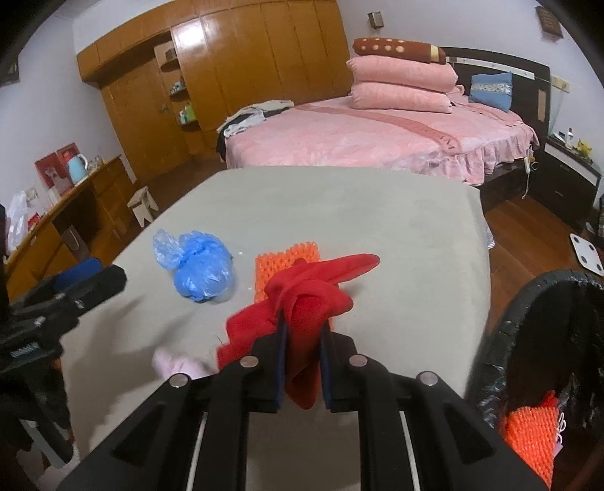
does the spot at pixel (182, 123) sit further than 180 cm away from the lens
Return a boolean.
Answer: true
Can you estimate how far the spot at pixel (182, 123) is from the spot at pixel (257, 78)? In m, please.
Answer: around 1.155 m
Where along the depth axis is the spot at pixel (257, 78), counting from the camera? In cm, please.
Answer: around 230.6 cm
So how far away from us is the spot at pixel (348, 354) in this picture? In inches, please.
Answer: around 3.3 in
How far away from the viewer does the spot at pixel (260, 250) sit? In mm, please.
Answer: around 277 mm
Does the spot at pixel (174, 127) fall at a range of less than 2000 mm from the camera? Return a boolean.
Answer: false
